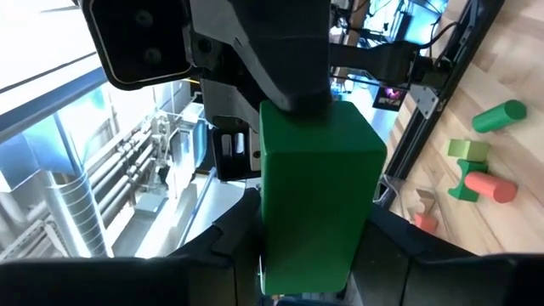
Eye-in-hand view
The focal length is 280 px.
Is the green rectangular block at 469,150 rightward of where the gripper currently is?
Yes
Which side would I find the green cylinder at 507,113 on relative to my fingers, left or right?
It's right for the green cylinder at 507,113.
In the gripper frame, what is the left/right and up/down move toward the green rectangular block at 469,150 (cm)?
It's 28.7cm to the right and 7.9cm down in the gripper's frame.
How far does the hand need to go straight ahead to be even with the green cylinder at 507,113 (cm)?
The green cylinder at 507,113: 26.2cm.
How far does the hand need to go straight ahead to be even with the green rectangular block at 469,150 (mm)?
300mm ahead.
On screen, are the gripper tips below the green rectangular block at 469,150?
Yes.
